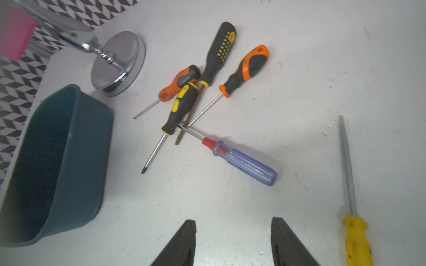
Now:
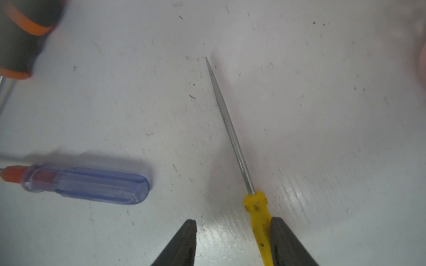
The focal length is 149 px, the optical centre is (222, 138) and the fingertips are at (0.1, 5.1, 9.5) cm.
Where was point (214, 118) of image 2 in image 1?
[337, 153]
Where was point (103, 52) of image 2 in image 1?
[273, 95]
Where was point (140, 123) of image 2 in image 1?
[281, 138]
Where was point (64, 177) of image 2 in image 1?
[232, 152]
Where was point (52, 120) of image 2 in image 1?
[230, 121]
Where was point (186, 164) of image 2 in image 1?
[305, 176]
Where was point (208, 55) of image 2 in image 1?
[344, 113]
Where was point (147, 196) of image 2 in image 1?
[273, 184]
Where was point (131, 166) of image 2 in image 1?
[267, 162]
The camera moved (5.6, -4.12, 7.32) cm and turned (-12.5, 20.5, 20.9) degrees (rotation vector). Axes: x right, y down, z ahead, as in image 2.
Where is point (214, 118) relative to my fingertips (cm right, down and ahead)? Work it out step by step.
Same point in image 1: (337, 153)
Lens distortion: small
Without the rotation = (337, 153) rotated by (12.5, -20.5, -20.9) degrees = (263, 94)
Parallax in x = 263 - 214 = 49 px
Pixels from centre = 263 - 222 = 41 px
Depth = (focal length * move right - pixels from centre * move ahead) / parallax = (149 * 5.6 - 41 * 7.32) / 49 = (834.4 - 300.12) / 49 = 534.28 / 49 = 10.9 cm
Right of the camera = (x - centre x) * depth / focal length = (214 - 222) * 10.9 / 149 = -0.6 cm
Down from the camera = (y - centre y) * depth / focal length = (118 - 138) * 10.9 / 149 = -1.5 cm
Offset = (right, down, depth) - fingertips = (-0.6, -1.5, 10.9) - (0.1, 5.1, 9.5) = (-0.7, -6.6, 1.4) cm
Is that point where the fingertips would close? no
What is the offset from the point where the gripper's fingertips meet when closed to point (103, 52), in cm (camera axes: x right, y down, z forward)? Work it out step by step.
Same point in image 1: (273, 95)
Lens distortion: small
Without the rotation = (273, 95) rotated by (12.5, -20.5, -20.9) degrees = (195, 53)
Parallax in x = 195 - 103 = 92 px
Pixels from centre = 195 - 222 = -27 px
Depth = (focal length * move right - pixels from centre * move ahead) / parallax = (149 * 5.6 - (-27) * 7.32) / 92 = (834.4 - (-197.64)) / 92 = 1032.04 / 92 = 11.2 cm
Right of the camera ~ -9.0 cm
Down from the camera ~ -6.0 cm
Offset = (right, down, depth) - fingertips = (-9.0, -6.0, 11.2) - (0.1, 5.1, 9.5) = (-9.1, -11.1, 1.7) cm
Is that point where the fingertips would close? no
